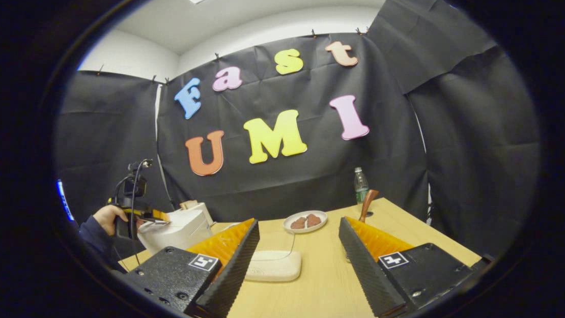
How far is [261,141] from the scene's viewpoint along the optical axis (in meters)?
0.972

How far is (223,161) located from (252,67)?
76.7cm

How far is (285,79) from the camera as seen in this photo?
0.950 m

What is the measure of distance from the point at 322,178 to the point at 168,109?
4.122 feet

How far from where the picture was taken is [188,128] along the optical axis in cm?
100.8

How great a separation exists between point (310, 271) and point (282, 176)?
64.7cm

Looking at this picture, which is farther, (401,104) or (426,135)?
(401,104)

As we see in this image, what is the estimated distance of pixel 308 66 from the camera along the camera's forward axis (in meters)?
0.932

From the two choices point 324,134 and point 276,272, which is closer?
point 276,272

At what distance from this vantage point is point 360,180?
634mm

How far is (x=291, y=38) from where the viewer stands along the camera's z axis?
3.101ft

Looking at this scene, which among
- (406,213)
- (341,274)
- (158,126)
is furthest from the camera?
(158,126)

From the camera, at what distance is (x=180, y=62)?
1305 millimetres

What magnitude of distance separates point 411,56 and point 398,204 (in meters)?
1.028

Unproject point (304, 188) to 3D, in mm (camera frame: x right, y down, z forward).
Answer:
(123, 186, 901)

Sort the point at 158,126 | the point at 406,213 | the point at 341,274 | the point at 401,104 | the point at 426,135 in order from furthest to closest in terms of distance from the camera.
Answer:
the point at 158,126 → the point at 401,104 → the point at 426,135 → the point at 406,213 → the point at 341,274

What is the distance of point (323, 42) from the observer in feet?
2.979

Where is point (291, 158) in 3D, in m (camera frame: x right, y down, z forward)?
(0.053, -0.003, 0.933)

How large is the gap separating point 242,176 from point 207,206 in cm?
34.5

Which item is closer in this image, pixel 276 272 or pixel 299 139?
pixel 276 272

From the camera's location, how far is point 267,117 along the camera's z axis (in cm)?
97.6

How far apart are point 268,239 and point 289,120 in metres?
0.728

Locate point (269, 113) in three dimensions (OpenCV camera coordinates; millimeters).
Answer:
(-87, -320, 975)
